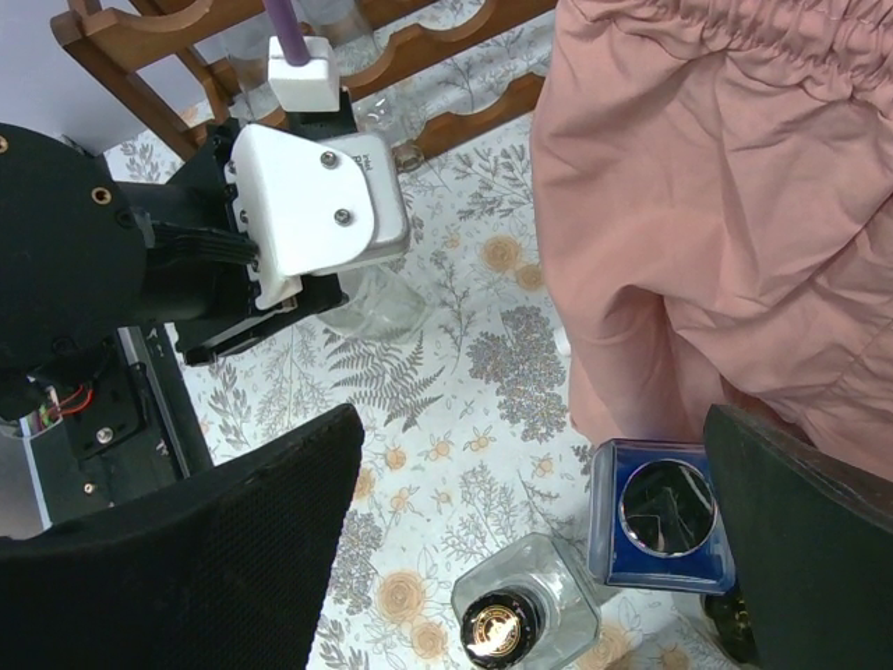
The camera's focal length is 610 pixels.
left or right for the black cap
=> Left.
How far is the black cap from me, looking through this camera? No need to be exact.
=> 0.23 meters.
